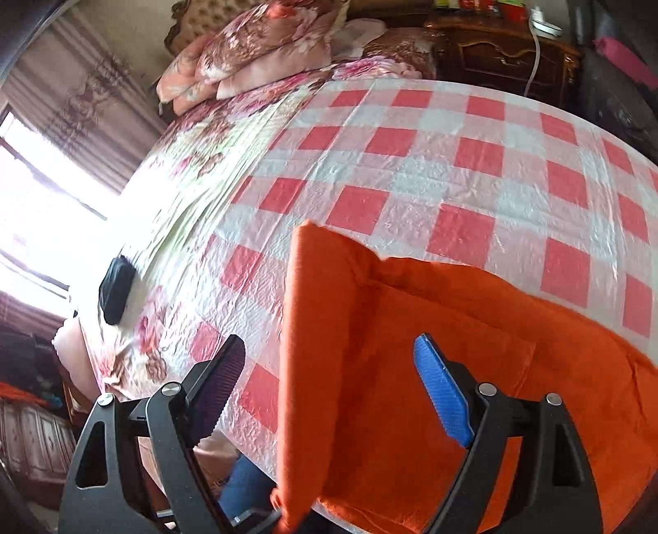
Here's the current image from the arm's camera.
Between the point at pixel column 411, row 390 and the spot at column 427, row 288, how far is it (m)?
0.078 meters

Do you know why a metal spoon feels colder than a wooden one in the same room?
Metal conducts heat away from your hand faster than wood does, so it feels colder even at the same temperature.

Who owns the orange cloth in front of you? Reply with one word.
Unknown

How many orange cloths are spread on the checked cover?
There is one orange cloth on the checked cover.

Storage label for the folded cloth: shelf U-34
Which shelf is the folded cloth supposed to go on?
The folded cloth should go on shelf U-34.

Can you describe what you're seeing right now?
I see a bed with floral bedding and a red-and-white checked plastic cover, with an orange cloth lying on it between two black grippers and a bright window to the left.

